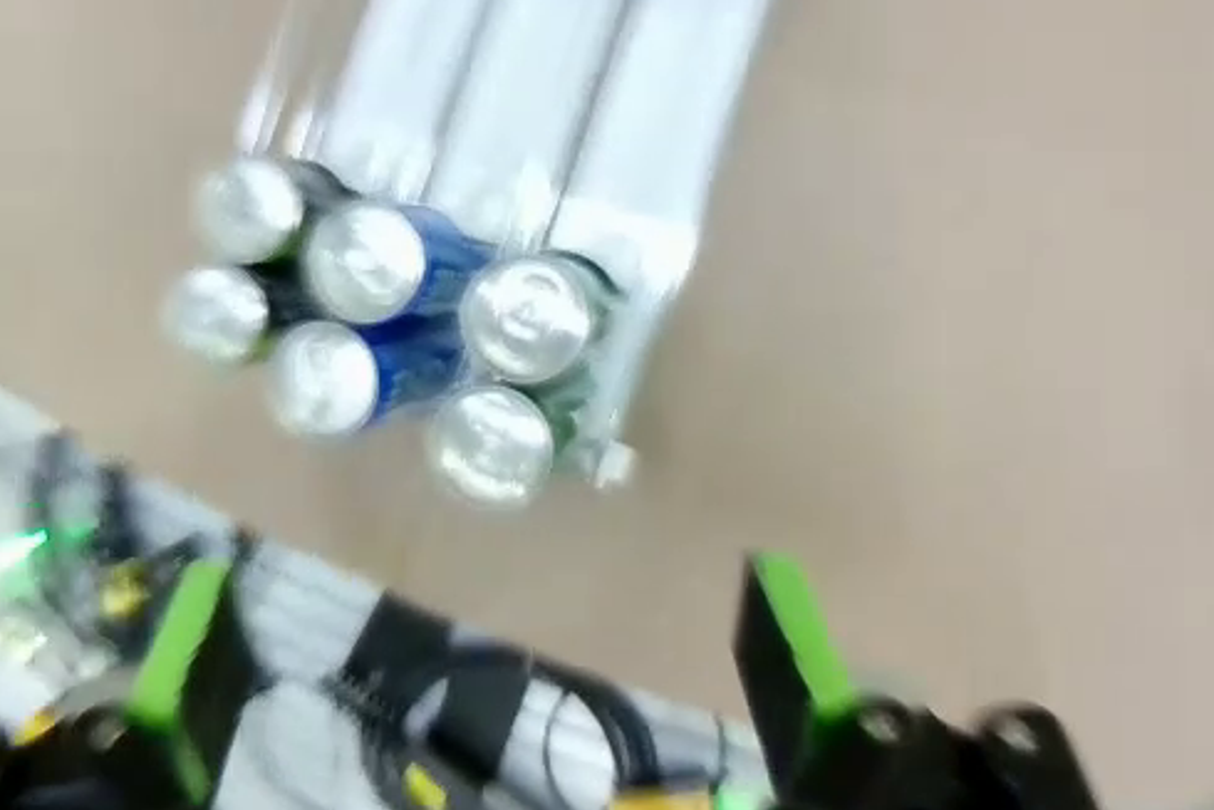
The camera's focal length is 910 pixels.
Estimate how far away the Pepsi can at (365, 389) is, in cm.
37.8
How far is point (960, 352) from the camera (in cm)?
43.9
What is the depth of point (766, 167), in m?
0.462
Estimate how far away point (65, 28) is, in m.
0.580
